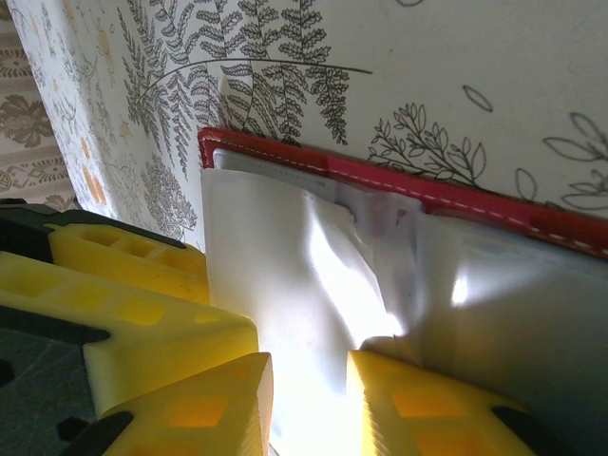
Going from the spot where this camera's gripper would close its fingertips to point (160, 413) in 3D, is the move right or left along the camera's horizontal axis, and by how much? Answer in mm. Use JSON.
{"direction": "left", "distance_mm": 26}

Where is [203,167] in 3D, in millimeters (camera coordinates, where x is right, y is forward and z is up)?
(-38, 137, 22)

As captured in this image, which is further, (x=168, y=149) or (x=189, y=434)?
(x=168, y=149)

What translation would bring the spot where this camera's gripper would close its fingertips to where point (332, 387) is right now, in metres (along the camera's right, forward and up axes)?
(0.007, 0.016, -0.011)

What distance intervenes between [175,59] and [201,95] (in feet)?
0.063

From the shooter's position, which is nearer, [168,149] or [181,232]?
[168,149]

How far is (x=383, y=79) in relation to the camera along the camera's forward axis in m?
0.067

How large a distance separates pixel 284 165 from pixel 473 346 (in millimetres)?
60

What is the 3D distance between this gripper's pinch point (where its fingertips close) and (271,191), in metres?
0.047

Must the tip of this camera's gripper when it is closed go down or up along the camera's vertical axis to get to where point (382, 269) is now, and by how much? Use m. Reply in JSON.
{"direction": "up", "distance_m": 0.027}

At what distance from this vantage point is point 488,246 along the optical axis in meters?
0.060

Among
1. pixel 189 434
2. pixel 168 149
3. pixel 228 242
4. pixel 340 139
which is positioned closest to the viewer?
pixel 189 434

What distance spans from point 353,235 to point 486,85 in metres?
0.039

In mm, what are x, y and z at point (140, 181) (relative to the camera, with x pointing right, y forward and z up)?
(-100, 221, 27)

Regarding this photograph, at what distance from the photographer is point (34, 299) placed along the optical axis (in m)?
0.073

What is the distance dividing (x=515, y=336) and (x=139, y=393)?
6.9cm

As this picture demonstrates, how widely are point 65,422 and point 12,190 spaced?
1.862 feet

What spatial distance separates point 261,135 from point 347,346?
2.43 inches

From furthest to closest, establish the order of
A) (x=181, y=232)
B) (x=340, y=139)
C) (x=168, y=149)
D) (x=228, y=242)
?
(x=181, y=232) → (x=168, y=149) → (x=228, y=242) → (x=340, y=139)

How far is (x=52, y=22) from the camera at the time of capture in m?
0.253

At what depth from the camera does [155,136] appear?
0.566 feet

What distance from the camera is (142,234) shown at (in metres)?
0.123

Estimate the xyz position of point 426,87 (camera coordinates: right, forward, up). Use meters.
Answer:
(0.020, 0.062, 0.023)

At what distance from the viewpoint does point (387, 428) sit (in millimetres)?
58

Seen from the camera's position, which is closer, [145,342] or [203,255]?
[145,342]

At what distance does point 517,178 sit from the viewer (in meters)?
0.055

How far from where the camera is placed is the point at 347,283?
0.088m
